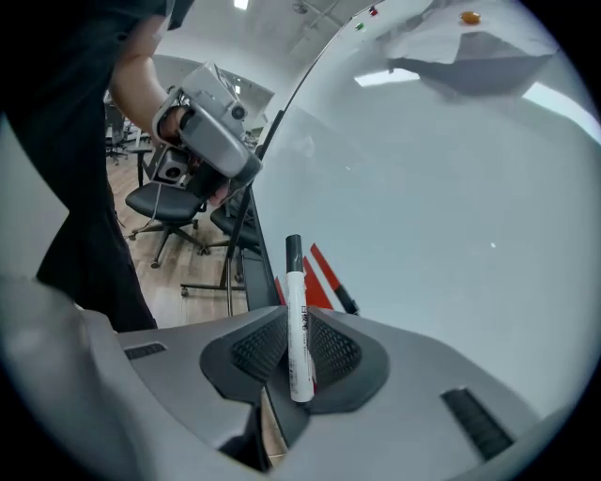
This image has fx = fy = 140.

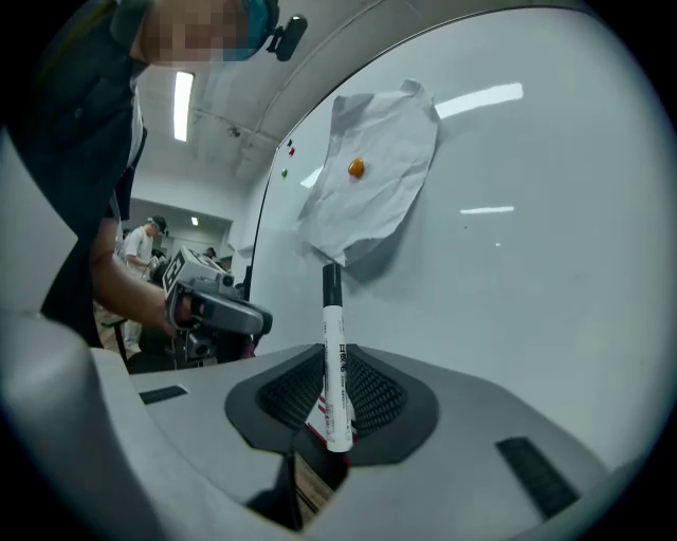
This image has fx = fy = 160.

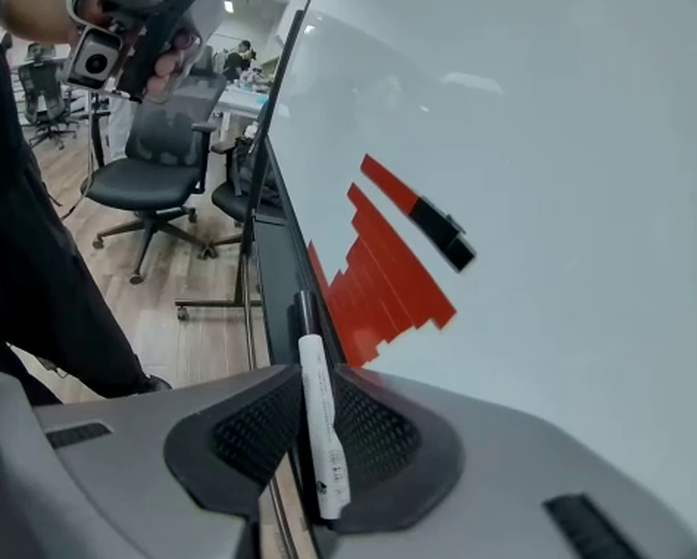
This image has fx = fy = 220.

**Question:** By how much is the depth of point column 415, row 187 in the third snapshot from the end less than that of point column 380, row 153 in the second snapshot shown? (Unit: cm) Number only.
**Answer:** 11.0

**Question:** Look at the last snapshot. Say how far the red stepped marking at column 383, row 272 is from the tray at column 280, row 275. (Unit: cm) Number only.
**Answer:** 10.4

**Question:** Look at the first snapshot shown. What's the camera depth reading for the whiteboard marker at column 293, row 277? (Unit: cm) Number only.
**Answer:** 11.5

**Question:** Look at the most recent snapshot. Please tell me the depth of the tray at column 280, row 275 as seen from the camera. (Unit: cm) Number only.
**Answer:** 18.7

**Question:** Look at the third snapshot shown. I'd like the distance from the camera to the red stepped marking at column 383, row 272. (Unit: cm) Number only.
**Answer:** 11.7

